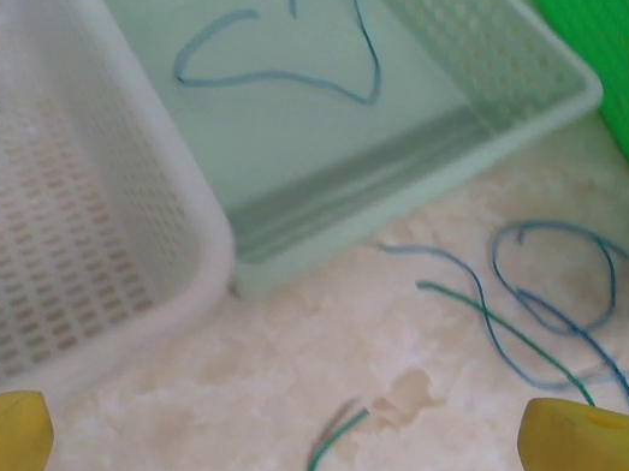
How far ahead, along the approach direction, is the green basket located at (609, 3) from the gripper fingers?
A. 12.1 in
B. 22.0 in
A. 12.1 in
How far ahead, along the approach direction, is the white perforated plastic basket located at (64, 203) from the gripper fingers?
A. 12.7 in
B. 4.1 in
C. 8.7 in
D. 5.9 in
C. 8.7 in
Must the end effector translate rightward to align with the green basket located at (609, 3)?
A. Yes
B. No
A. Yes
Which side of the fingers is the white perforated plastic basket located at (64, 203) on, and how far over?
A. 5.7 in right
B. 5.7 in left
B. 5.7 in left
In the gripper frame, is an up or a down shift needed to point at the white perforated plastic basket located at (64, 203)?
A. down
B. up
A. down
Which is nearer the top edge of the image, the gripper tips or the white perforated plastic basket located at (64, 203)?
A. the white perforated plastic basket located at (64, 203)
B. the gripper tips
A. the white perforated plastic basket located at (64, 203)
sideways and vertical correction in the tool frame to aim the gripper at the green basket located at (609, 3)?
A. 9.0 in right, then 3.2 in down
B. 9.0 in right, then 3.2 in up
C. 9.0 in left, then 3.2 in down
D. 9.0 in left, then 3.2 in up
B. 9.0 in right, then 3.2 in up
